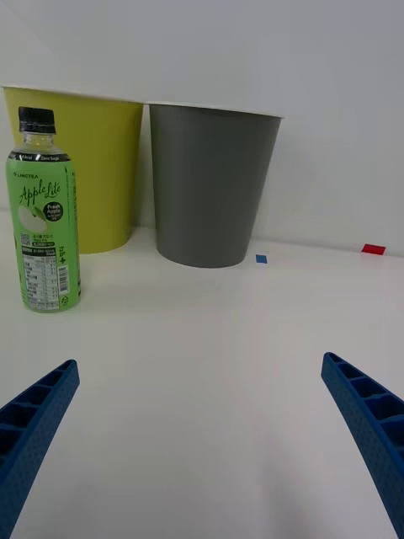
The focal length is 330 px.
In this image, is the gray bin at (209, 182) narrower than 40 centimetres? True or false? True
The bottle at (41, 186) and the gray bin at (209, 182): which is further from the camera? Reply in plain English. That's the gray bin.
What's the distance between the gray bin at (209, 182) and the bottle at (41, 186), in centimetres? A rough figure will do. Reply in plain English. 22 centimetres or so.
